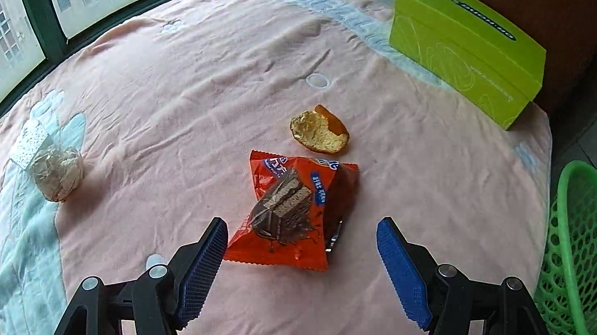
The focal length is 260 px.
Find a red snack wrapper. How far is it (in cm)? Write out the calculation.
Pixel: (299, 211)
Edge pixels: (282, 264), (301, 156)
Span in pixels = sqrt((301 - 282)^2 + (264 - 156)^2) = 110 px
True span: about 6.9 cm
Depth = focal length * true span / span in pixels = 260 * 6.9 / 110 = 16.3 cm
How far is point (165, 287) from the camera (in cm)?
6.6
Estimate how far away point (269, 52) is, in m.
0.287
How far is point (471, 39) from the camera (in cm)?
21.6
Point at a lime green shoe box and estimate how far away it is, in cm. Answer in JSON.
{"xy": [458, 38], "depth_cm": 23.0}
